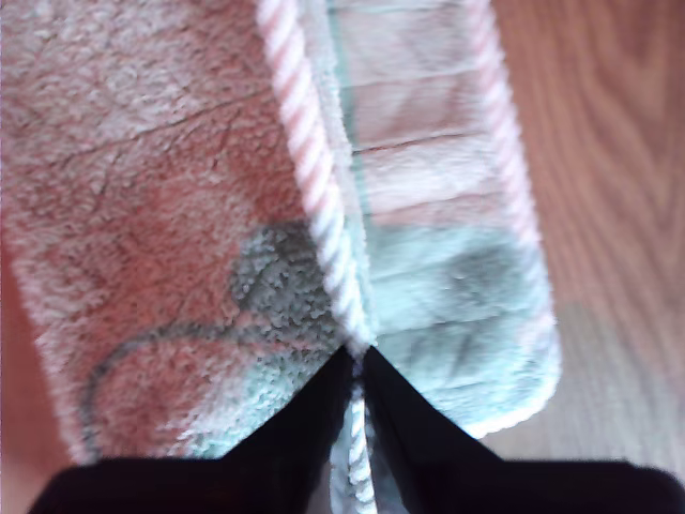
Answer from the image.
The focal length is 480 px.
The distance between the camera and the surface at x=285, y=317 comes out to 153 mm.
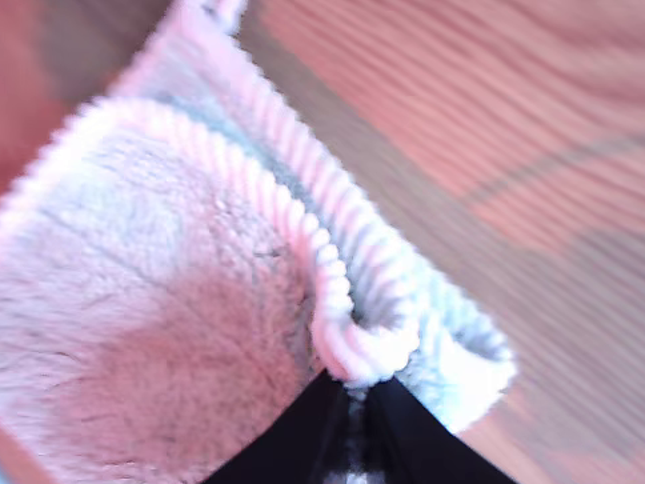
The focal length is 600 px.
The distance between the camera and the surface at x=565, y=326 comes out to 166 mm.
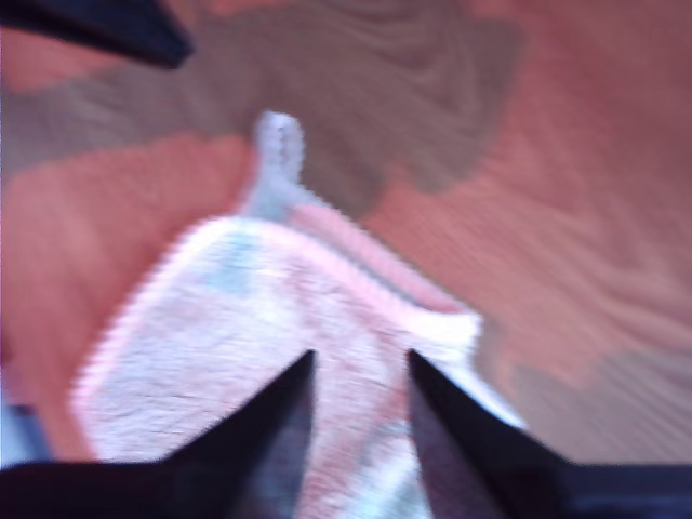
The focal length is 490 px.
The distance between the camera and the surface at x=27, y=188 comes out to 293 mm.
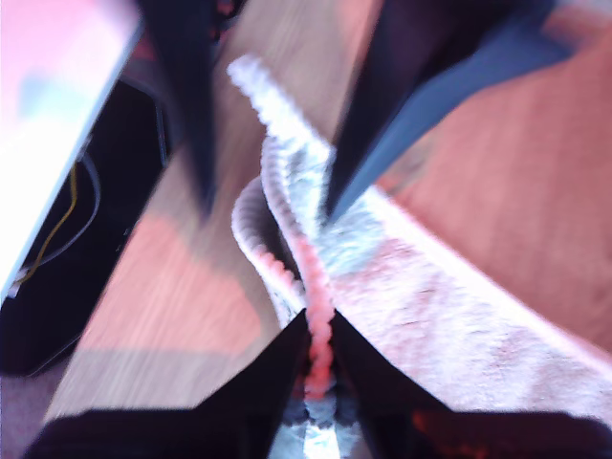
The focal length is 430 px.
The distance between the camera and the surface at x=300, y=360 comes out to 99 mm.
